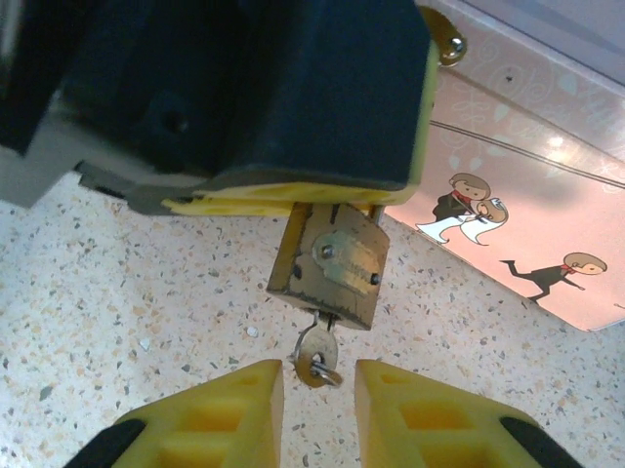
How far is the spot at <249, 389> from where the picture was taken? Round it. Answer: 8 centimeters
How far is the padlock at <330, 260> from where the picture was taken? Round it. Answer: 8 centimeters
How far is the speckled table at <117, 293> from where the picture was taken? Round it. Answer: 15 centimeters
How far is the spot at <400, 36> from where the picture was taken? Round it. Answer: 7 centimeters
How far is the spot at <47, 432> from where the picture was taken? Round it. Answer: 13 centimeters
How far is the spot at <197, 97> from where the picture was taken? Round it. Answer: 5 centimeters
